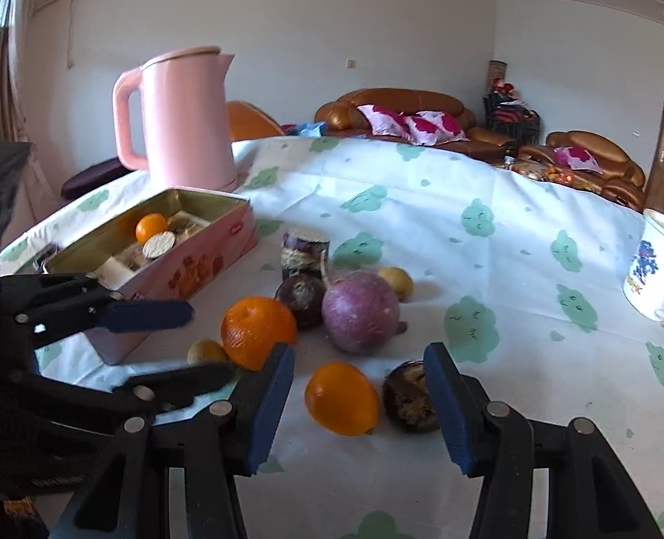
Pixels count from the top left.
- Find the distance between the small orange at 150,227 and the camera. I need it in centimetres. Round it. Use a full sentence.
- From the viewpoint of this photo, the small orange at 150,227 is 30 centimetres away.
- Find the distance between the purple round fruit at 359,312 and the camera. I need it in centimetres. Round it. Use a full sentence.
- From the viewpoint of this photo, the purple round fruit at 359,312 is 17 centimetres away.
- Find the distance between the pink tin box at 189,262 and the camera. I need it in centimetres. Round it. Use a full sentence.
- From the viewpoint of this photo, the pink tin box at 189,262 is 23 centimetres away.
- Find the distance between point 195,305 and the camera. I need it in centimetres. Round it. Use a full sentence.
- From the viewpoint of this photo, point 195,305 is 23 centimetres away.
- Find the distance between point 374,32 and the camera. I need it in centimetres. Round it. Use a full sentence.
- From the viewpoint of this photo, point 374,32 is 237 centimetres away.
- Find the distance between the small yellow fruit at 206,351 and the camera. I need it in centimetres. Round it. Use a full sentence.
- From the viewpoint of this photo, the small yellow fruit at 206,351 is 17 centimetres away.
